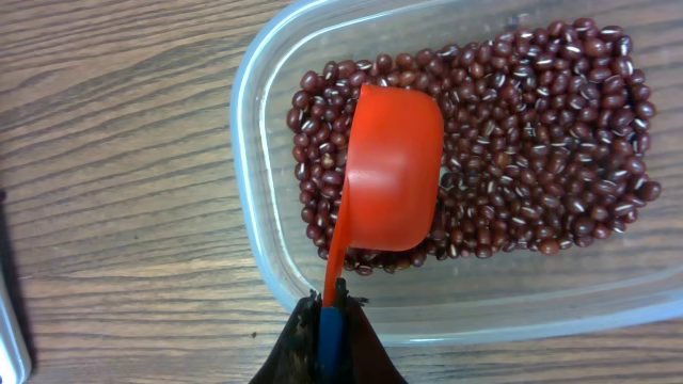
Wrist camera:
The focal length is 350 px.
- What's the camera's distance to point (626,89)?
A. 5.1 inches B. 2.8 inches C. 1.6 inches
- A.
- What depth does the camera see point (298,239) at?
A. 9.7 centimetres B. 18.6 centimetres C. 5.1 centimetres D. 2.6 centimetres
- B.
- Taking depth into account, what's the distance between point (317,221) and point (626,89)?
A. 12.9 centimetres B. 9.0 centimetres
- A.
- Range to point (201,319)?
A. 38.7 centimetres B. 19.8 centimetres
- B.
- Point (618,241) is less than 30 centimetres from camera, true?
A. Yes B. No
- A.
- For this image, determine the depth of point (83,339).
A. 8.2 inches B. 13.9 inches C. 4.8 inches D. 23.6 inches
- A.
